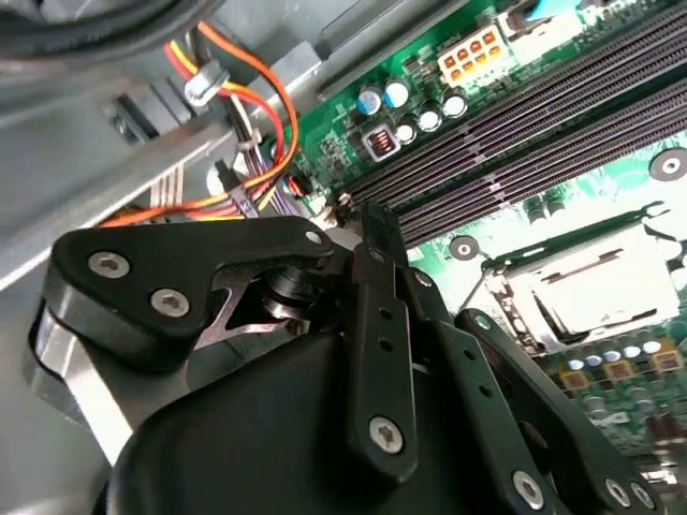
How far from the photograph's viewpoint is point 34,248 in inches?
3.31

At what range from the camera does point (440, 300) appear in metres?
0.123

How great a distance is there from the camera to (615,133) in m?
0.136

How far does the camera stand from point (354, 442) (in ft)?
0.196

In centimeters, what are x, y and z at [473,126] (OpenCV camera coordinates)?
(4.5, -4.4, 14.4)

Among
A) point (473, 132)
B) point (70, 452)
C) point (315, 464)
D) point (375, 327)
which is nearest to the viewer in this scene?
point (315, 464)

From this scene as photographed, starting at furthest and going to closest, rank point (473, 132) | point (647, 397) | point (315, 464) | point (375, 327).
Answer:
point (647, 397), point (473, 132), point (375, 327), point (315, 464)

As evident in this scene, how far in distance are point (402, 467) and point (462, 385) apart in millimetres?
27

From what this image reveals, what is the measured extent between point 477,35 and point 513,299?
0.345ft

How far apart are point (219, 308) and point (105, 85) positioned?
0.077 meters

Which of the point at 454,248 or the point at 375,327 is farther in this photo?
the point at 454,248

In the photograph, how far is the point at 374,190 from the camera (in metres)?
0.167

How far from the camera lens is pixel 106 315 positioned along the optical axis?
0.066m

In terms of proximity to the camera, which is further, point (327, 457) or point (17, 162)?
point (17, 162)

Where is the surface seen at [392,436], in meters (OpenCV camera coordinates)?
(0.008, 0.028, 0.064)

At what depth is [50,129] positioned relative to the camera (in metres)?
0.102

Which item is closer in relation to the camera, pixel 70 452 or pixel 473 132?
pixel 473 132

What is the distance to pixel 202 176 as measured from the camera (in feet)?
0.655

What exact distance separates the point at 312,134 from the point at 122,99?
0.086 meters

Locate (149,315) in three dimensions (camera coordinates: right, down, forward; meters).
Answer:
(-0.031, 0.010, 0.068)

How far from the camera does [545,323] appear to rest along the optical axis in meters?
0.180

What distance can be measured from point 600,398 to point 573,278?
0.079m

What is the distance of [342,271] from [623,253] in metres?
0.113
